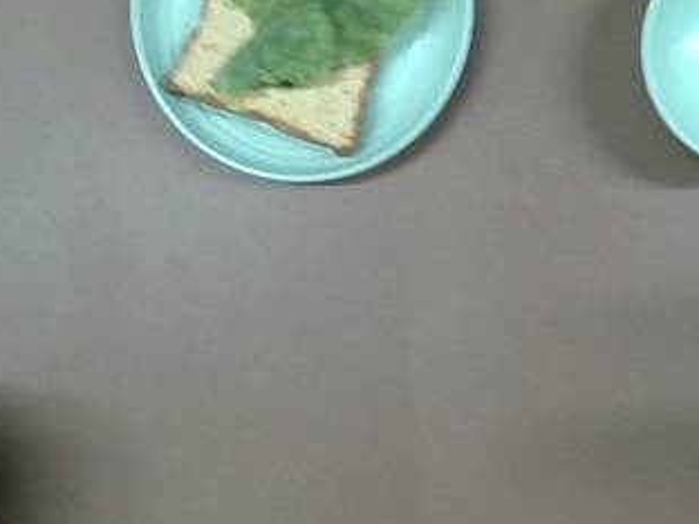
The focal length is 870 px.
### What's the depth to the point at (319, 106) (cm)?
51.6 cm

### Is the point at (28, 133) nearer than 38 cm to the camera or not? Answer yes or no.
no

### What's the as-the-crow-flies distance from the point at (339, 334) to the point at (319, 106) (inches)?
5.4 in

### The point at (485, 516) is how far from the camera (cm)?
52.4 cm

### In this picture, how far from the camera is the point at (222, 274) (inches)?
21.5 in

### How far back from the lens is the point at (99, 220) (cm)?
55.7 cm

